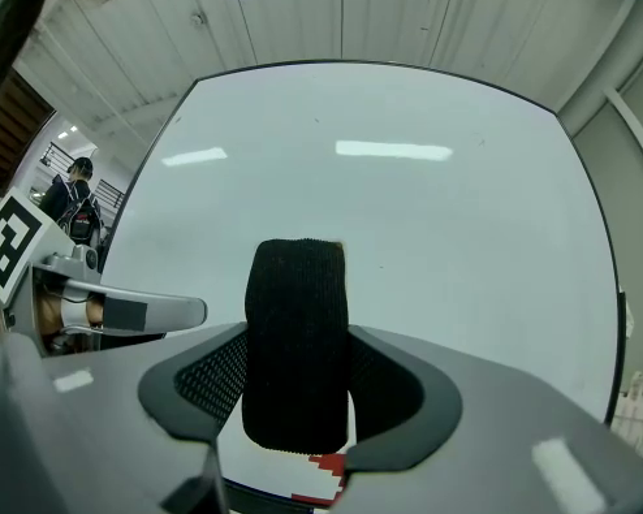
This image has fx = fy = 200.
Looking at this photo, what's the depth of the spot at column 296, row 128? around 30.3 cm
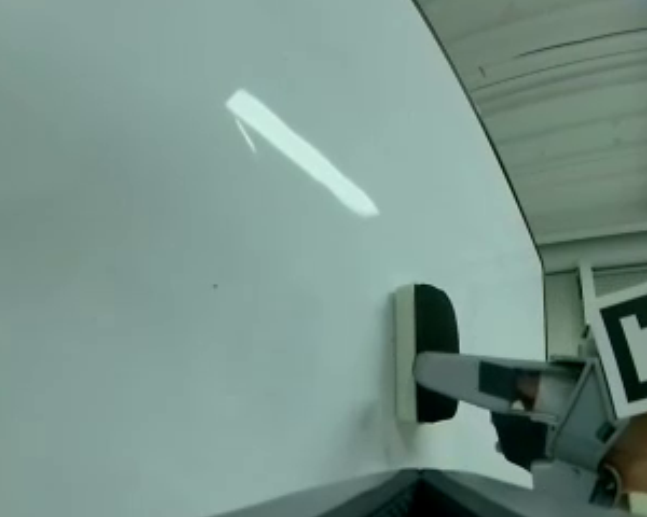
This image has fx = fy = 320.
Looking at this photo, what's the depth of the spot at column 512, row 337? around 46.7 cm
